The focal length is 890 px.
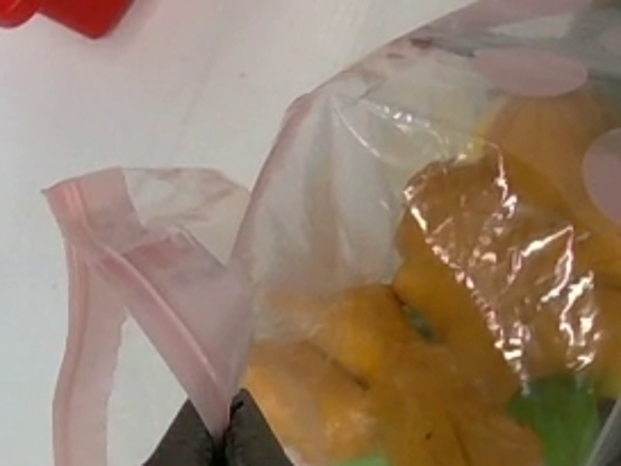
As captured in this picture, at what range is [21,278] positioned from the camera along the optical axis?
467mm

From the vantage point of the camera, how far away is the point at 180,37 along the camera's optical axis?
17.80 inches

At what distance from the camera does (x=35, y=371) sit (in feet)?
1.480

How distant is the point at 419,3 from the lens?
403mm

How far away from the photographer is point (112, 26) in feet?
1.507

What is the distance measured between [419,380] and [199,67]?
0.264 m

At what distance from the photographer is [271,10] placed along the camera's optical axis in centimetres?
43.3

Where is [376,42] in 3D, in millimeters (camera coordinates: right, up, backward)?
(28, 82, -408)

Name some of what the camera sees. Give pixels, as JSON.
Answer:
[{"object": "pink zipper", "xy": [80, 348]}]

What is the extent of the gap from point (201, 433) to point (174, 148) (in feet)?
1.062

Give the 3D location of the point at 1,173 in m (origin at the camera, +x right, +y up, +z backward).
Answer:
(-0.171, 0.033, -0.486)

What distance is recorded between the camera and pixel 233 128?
42.9cm

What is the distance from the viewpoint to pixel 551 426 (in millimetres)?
231
